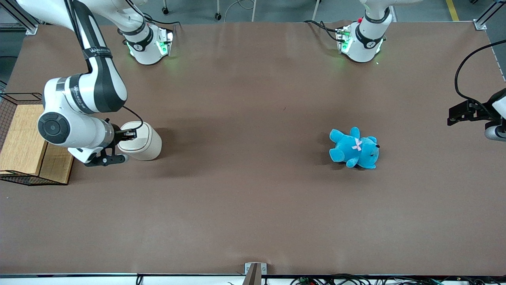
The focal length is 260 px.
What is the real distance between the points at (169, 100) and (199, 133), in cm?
22.8
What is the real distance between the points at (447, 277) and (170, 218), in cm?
105.5
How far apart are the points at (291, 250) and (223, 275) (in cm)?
27.0
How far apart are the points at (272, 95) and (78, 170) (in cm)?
90.7
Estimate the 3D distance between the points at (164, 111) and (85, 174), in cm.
42.3
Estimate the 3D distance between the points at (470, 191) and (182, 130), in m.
1.22
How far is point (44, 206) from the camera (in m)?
1.05
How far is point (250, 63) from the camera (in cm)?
127.4
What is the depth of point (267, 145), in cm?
112.9
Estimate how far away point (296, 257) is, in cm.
97.7
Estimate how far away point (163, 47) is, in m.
1.29
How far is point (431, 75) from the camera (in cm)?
124.3
